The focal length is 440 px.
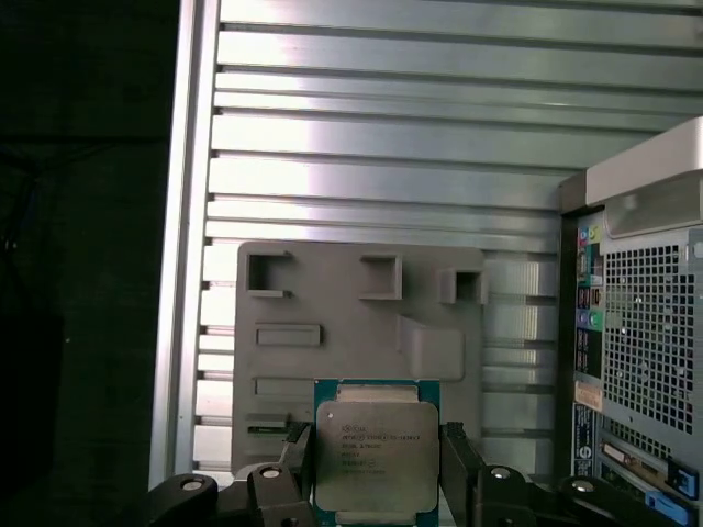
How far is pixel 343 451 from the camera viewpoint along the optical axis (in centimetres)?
15.1

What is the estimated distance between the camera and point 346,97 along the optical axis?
397mm

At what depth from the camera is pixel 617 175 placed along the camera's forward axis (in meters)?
0.298

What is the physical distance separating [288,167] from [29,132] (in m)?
1.228

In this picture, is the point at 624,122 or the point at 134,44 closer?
the point at 624,122

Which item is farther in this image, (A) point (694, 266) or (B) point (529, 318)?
(B) point (529, 318)

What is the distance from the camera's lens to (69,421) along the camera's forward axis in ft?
3.906

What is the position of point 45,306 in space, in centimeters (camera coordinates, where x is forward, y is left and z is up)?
(120.7, 85.4, -10.5)

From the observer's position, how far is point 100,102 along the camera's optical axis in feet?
4.015

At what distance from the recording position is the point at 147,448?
1.185 meters

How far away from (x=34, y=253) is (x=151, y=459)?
1.115m

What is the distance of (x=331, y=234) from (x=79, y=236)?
1109mm

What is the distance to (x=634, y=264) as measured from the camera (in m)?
0.302

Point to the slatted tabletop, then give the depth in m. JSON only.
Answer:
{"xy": [386, 165], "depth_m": 0.394}

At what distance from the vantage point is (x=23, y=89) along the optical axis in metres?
1.228

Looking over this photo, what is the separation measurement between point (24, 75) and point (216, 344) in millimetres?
1325

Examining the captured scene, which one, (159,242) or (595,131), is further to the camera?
(159,242)

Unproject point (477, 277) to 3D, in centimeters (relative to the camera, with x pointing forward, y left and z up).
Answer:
(35.6, -10.4, -0.6)
